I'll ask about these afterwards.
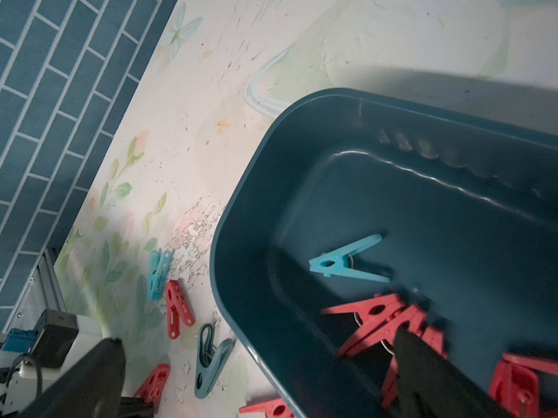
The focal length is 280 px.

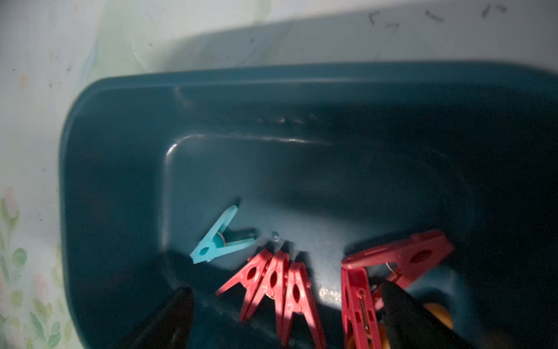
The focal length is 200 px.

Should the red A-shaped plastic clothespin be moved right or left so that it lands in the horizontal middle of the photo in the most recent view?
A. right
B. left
B
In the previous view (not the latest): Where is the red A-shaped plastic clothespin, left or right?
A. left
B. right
A
